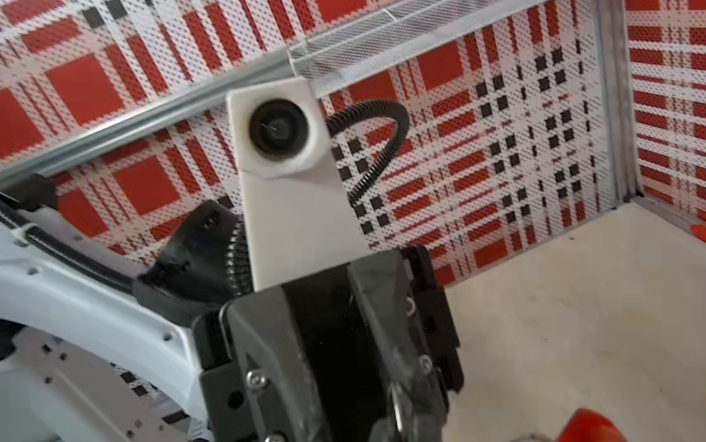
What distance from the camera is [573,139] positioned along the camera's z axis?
0.739 meters

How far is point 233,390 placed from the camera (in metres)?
0.179

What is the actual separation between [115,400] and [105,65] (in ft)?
1.354

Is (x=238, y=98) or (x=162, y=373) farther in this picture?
(x=162, y=373)

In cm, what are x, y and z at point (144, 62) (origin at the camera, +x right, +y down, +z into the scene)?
(-27.7, -20.2, 61.7)

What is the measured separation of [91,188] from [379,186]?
427mm

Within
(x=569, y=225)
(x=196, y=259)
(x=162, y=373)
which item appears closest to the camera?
(x=196, y=259)

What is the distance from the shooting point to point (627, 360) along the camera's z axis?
0.497 m

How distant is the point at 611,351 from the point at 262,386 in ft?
1.720

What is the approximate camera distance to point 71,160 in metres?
0.635

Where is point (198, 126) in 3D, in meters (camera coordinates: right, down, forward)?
(-0.220, -0.130, 0.655)

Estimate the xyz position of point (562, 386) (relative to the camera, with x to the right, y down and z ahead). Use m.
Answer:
(0.261, 0.191, 0.507)

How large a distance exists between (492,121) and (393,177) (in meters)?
0.192

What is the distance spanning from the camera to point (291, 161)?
17.2 cm

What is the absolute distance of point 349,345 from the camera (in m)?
0.173

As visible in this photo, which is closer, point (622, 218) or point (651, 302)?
point (651, 302)

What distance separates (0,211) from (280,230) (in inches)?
10.63

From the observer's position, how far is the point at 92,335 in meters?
0.308

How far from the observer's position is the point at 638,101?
67.7 cm

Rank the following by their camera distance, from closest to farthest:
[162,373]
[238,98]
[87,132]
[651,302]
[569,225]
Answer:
[238,98] < [162,373] < [651,302] < [87,132] < [569,225]

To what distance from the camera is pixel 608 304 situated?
0.575 metres

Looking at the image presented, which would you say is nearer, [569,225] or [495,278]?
[495,278]

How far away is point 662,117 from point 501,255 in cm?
35.3
